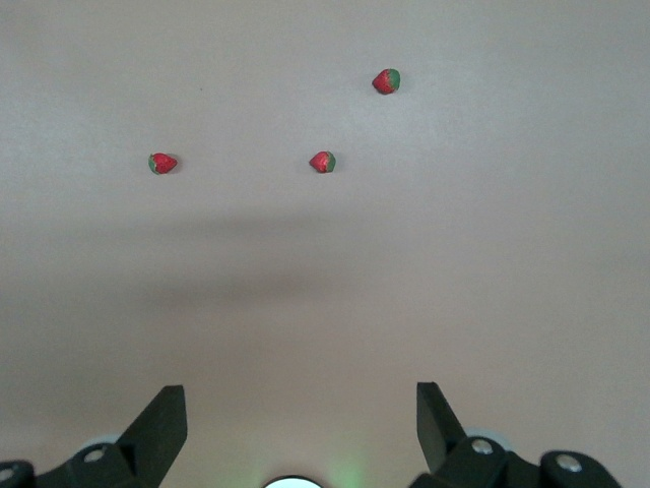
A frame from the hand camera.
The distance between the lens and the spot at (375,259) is 24.7 in.
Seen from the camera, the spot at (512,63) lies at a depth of 22.1 in.
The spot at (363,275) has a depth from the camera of 24.9 in.
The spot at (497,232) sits 24.3 in from the camera.
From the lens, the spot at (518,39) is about 21.8 in away.
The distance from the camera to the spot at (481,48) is 21.9 in.
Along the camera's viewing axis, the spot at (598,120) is 22.7 in out.
